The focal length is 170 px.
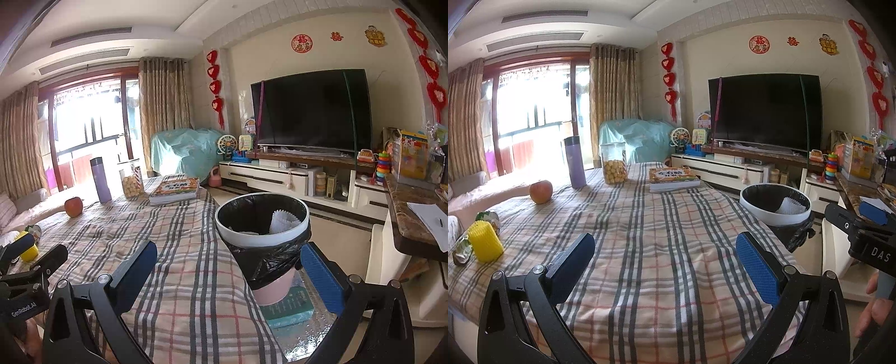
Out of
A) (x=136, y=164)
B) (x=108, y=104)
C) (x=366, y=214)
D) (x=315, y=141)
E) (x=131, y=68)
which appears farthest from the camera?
(x=108, y=104)

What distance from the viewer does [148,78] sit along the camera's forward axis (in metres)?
2.119

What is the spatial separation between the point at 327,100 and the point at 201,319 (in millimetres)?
1566

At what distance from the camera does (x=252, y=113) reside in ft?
6.412

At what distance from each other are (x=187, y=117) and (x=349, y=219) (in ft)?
9.417

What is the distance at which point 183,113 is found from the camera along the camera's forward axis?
9.019 ft

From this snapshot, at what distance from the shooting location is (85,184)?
2844 millimetres

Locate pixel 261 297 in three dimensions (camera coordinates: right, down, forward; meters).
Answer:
(0.081, 0.247, 0.349)

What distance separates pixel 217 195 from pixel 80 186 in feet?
10.597

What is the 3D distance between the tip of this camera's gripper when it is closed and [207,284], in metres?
0.129

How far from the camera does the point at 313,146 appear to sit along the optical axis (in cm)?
137.6

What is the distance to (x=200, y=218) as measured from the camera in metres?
0.383

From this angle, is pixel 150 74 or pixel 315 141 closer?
pixel 315 141

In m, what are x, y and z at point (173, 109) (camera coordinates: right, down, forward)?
(-0.919, -1.419, 2.613)

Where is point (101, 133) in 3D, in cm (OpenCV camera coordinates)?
(-290.4, -135.0, 300.5)

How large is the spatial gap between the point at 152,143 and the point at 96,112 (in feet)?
6.900

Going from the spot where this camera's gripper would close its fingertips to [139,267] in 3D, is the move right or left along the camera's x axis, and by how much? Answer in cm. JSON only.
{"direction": "left", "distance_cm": 5.1}

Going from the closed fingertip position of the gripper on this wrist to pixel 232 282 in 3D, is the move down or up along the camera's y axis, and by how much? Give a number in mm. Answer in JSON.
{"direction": "down", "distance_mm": 92}

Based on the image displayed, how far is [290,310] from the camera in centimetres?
34.0

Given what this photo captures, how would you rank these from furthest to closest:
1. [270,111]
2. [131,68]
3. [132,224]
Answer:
1. [131,68]
2. [270,111]
3. [132,224]

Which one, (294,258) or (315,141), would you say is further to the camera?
(315,141)

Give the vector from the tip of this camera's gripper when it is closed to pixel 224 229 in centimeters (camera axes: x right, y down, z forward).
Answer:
(-0.6, 3.0, 17.9)

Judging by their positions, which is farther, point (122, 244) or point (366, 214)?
point (366, 214)

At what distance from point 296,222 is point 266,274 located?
0.390 feet

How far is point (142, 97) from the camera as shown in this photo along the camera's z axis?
7.088ft

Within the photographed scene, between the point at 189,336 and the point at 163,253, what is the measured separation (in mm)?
179

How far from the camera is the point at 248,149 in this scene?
1.910 meters
